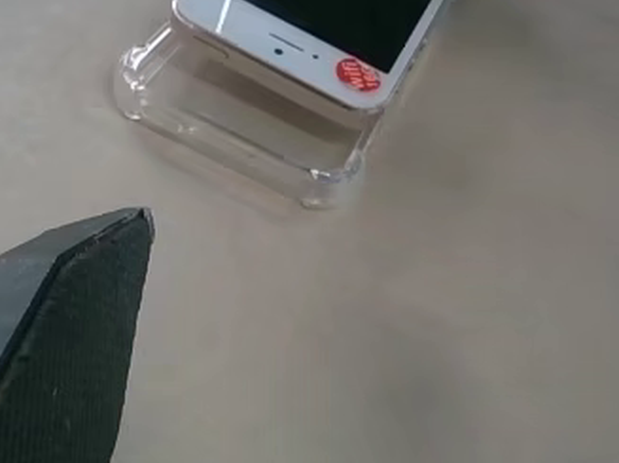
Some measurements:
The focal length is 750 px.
Work out how far the spot at pixel (551, 428) is from the spot at pixel (320, 127). (Unit: millimetres)

82 mm.

Is the spot at pixel (72, 443) further away from the camera than the spot at pixel (35, 171)? Answer yes or no.

No.

The spot at pixel (459, 256) or the spot at pixel (457, 429): which one is farther away from the camera?

The spot at pixel (459, 256).

Taking the spot at pixel (336, 409) as the closer one, how much farther is the spot at pixel (320, 127)? (Unit: millimetres)

41 mm.

Between the spot at pixel (336, 409) and the spot at pixel (35, 171), how far is it? (Unit: millimetres)

76 mm.

Need depth of the spot at pixel (551, 428) from the camera. (Unit: millimetres)

140 mm.

Q: distance between the spot at pixel (457, 429) and the spot at pixel (72, 443)? (Unit: millimetres)

81 mm.

